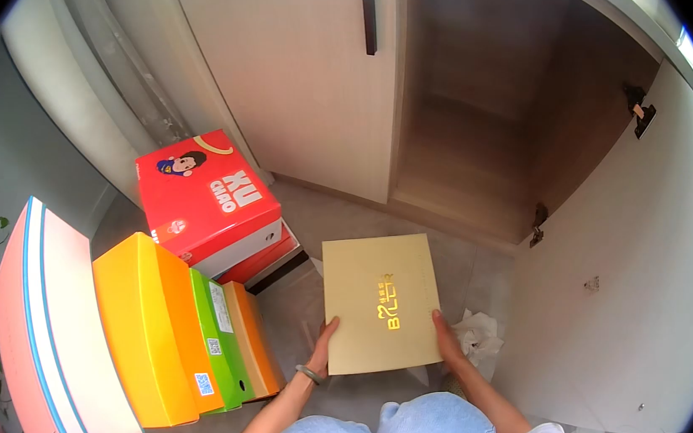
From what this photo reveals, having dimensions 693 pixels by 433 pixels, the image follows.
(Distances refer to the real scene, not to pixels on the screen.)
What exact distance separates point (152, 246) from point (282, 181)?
60.9 centimetres

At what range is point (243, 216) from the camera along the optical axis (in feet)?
1.328

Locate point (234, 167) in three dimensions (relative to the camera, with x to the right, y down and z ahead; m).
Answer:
(-0.221, -0.099, 0.475)

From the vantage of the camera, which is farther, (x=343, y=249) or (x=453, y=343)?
(x=343, y=249)

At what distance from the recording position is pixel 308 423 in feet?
0.738

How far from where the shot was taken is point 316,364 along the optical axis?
0.439m

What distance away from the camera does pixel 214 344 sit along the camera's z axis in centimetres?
30.1

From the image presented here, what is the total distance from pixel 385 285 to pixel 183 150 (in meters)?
0.531

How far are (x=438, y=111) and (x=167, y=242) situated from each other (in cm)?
71.1

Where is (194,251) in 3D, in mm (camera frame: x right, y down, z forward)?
(-240, 54, 355)

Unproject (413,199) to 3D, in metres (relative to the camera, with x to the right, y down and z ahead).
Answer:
(0.175, -0.045, 0.663)

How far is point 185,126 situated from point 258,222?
1.611ft

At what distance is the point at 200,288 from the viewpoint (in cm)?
33.4

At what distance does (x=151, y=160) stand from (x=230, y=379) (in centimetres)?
45.9

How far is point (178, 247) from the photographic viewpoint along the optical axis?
1.116ft

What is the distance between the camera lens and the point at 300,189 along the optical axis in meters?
0.810

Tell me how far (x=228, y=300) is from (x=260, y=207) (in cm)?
18.3

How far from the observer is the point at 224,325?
0.362 meters

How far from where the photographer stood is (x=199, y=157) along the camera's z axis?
1.550 feet
